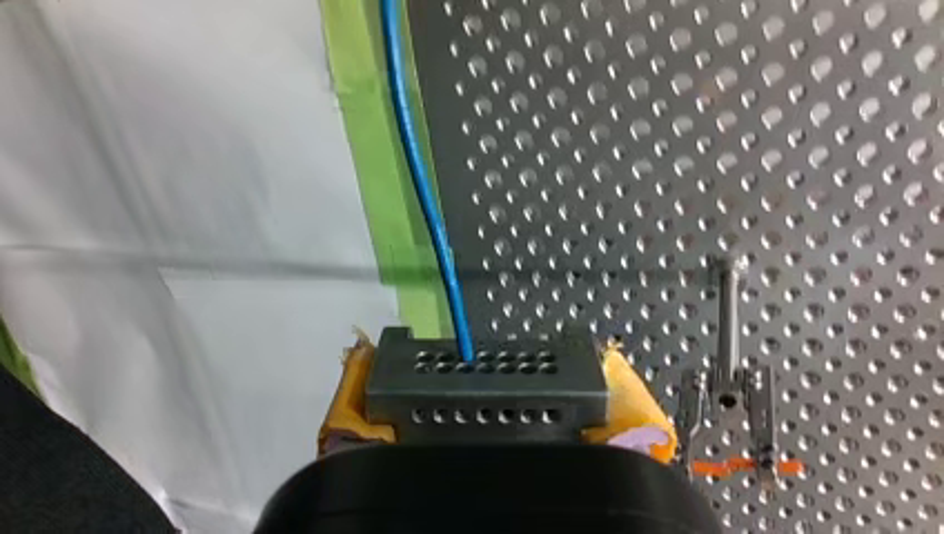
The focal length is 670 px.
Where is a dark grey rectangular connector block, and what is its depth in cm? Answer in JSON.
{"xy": [526, 394], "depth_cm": 10.7}
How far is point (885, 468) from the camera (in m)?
0.361
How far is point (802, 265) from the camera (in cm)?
33.3
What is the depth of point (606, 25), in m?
0.318
